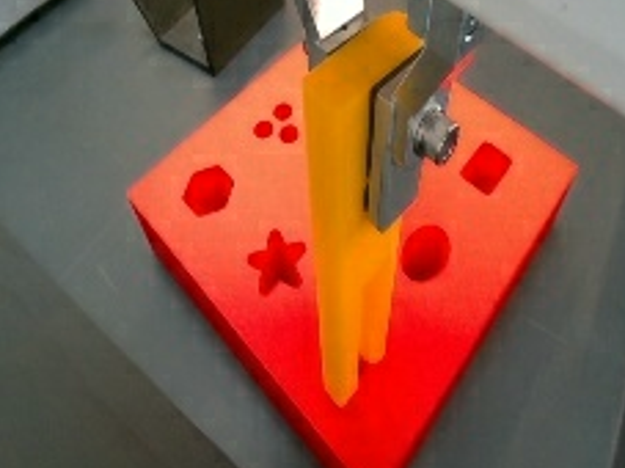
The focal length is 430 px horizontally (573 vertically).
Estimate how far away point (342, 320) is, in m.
0.173
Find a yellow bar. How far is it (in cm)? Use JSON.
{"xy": [356, 262], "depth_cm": 15.9}
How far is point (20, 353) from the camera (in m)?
0.248
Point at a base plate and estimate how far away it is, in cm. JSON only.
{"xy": [227, 210], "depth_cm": 29.3}
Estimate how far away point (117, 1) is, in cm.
49.9
